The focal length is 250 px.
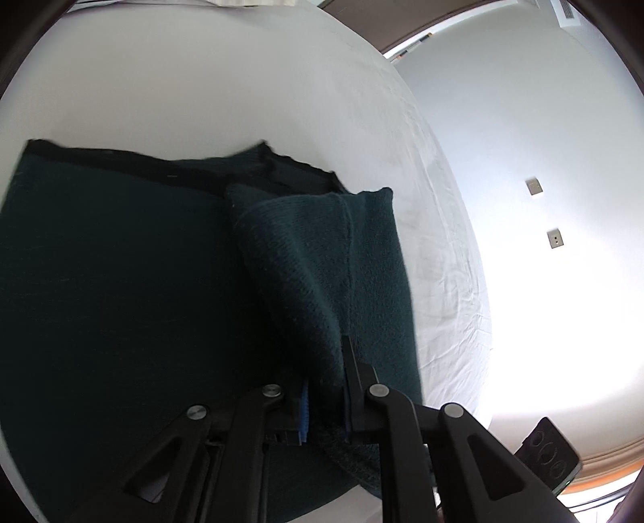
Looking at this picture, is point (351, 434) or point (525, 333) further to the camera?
point (525, 333)

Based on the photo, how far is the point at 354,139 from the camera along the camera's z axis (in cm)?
34.8

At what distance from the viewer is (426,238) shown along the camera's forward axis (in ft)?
1.46

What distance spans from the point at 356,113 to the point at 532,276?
1.34 metres

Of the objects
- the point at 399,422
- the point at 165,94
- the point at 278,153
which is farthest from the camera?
the point at 278,153

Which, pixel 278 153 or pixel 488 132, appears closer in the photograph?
pixel 278 153

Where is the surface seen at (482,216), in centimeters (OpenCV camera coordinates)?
(100.8, -38.1, 125.9)

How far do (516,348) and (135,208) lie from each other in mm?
1641

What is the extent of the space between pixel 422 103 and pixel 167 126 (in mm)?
2097

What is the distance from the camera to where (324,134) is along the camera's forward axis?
29.3 centimetres

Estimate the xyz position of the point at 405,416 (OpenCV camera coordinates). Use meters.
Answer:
(0.028, 0.046, 0.068)

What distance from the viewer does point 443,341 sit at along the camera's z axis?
16.51 inches

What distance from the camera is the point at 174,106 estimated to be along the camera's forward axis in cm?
14.7

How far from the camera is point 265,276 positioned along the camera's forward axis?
5.13 inches

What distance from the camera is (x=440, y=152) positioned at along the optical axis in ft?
2.45

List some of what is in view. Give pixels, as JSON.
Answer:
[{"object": "dark green knit garment", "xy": [120, 290]}]

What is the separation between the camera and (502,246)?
1.17m

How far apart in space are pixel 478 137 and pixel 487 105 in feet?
1.04
